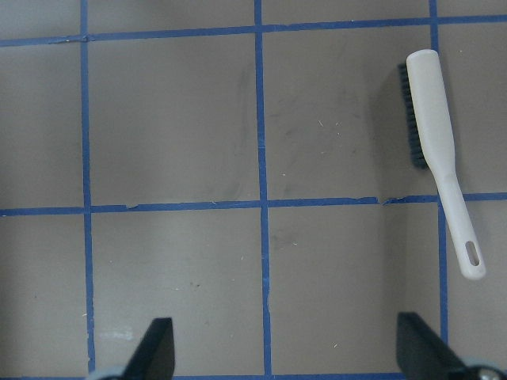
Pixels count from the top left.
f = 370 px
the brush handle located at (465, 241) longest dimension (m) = 0.120
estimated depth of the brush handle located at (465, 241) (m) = 0.409
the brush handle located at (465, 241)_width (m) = 0.024
